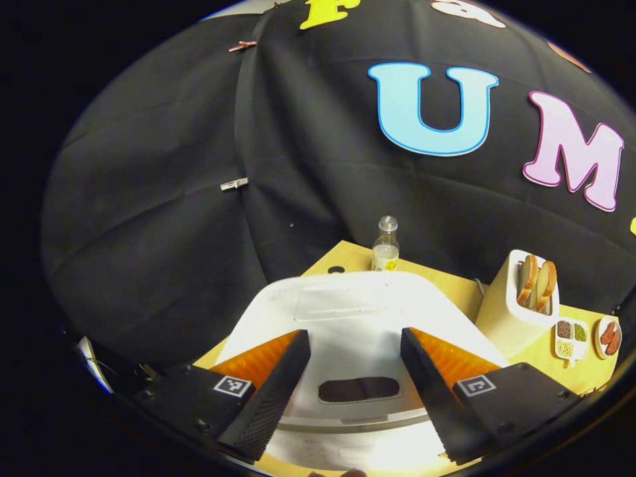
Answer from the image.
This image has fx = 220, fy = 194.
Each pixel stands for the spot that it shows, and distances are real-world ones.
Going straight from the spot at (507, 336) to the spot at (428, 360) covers 30.7 cm.
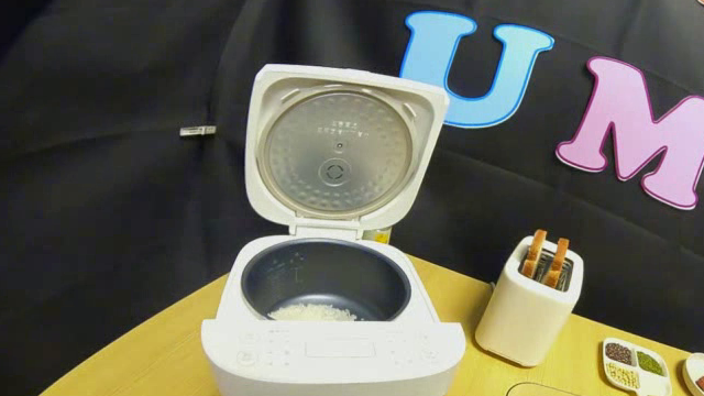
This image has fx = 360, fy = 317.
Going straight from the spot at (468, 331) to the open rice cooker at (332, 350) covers 37.6 cm.
